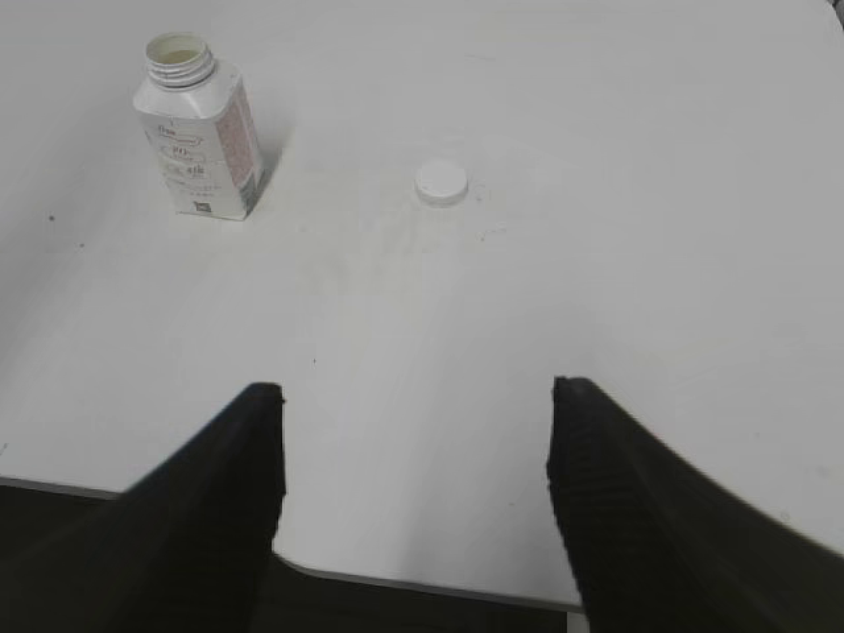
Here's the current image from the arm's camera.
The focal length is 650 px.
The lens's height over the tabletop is 341 mm.
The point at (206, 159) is 56 mm above the tabletop.
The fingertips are 228 mm off the tabletop.
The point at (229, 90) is 90 mm above the tabletop.
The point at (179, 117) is 88 mm above the tabletop.
